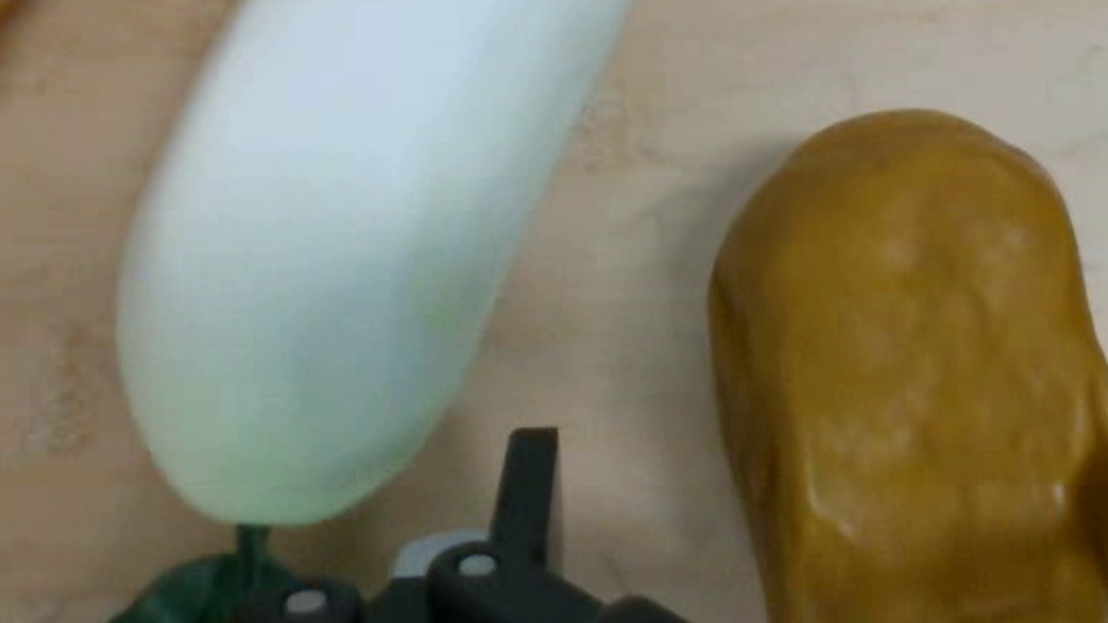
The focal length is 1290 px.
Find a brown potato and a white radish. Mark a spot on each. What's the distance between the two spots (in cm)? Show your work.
Brown potato: pixel (922, 392), depth ≈ 17.4 cm
White radish: pixel (385, 153), depth ≈ 18.6 cm
Gap in the image plane ≈ 8.1 cm
Depth gap = 18.6 - 17.4 = 1.2 cm
Straight-line distance = √(gap in the image plane² + depth gap²) = √(8.1² + 1.2²) = 8.2 cm
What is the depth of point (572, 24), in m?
0.208
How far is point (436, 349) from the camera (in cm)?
19.0
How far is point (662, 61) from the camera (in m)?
0.236
